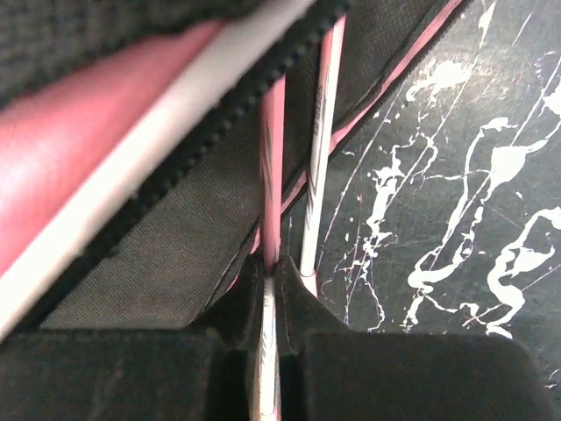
The surface at 238,313 or the surface at 300,123, which one's closer?
surface at 238,313
Estimate the distance between the camera and the surface at 523,98. In mm, please. Number only.
140
Which is nearer to us in this shot, the surface at 81,369 or the surface at 315,79?
surface at 81,369
Looking at this photo, what's the depth of the surface at 321,208? In mm, please. Number only.
182
Distance, the surface at 238,313 to the surface at 315,79? In mm, please. Number only.
92
Please tell me the depth of the surface at 452,70 as seen from the camera. In mm, please. Number only.
137
